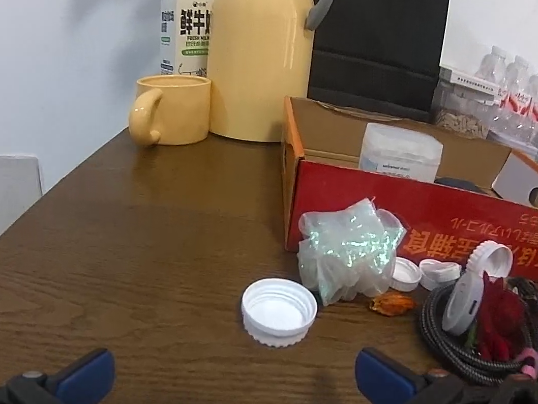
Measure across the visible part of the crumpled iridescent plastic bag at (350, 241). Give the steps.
True size ≈ 5.1 cm
Opposite edges: (344, 209), (360, 294)
Size in pixels = √((360 - 344)² + (294 - 209)²) = 86 px
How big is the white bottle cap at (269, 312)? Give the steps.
True size ≈ 4.2 cm
Opposite edges: (241, 312), (317, 312)
Size in pixels = 317 - 241 = 76 px
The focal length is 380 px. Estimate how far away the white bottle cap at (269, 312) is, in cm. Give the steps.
Distance from the camera = focal length × true size / size in pixels = 380 × 4.2 / 76 = 21.0 cm
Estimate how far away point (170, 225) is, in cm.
29.7
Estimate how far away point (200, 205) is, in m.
0.327
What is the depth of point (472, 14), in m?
0.519
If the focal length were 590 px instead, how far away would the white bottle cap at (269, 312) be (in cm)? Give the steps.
Distance from the camera = focal length × true size / size in pixels = 590 × 4.2 / 76 = 32.6 cm
